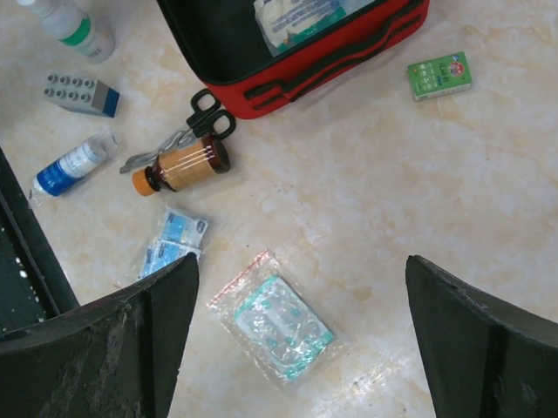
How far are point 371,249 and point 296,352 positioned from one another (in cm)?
13.0

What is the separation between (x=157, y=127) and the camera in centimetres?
45.5

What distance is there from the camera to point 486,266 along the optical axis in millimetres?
351

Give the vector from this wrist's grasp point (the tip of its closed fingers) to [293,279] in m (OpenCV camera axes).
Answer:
(0.007, 0.052, 0.247)

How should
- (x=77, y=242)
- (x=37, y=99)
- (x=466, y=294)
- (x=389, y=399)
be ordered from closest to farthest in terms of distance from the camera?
(x=466, y=294) < (x=389, y=399) < (x=77, y=242) < (x=37, y=99)

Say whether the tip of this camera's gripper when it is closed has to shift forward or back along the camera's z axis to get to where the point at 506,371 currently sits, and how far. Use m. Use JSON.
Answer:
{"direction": "back", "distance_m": 0.077}

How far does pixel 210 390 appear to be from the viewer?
0.401 m

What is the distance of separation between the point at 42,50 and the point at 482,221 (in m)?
0.570

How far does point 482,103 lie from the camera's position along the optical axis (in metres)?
0.370

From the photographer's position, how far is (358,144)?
0.396 metres

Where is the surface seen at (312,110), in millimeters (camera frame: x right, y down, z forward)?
(38, -108, 413)

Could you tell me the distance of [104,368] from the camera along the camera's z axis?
8.3 centimetres

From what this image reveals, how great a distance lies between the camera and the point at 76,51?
1.620ft

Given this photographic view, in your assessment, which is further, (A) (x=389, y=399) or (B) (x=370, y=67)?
(B) (x=370, y=67)

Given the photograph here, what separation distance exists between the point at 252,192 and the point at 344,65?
164mm

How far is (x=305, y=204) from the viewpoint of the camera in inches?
15.81

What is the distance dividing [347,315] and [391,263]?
0.229ft

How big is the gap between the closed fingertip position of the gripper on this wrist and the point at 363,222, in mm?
249

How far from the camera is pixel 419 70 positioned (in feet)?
1.223

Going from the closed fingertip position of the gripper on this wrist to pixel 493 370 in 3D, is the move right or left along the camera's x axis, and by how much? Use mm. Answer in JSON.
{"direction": "right", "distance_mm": 37}

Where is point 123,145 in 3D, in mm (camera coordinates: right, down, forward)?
(-183, -75, 462)

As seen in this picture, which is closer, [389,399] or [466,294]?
[466,294]

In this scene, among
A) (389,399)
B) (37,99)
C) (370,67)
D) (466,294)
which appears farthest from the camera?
(37,99)

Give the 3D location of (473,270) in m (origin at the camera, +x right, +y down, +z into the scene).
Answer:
(0.191, 0.060, 0.353)

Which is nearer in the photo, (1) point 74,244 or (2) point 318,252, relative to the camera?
(2) point 318,252

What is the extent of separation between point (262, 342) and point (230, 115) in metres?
0.250

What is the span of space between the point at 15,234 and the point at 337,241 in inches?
15.54
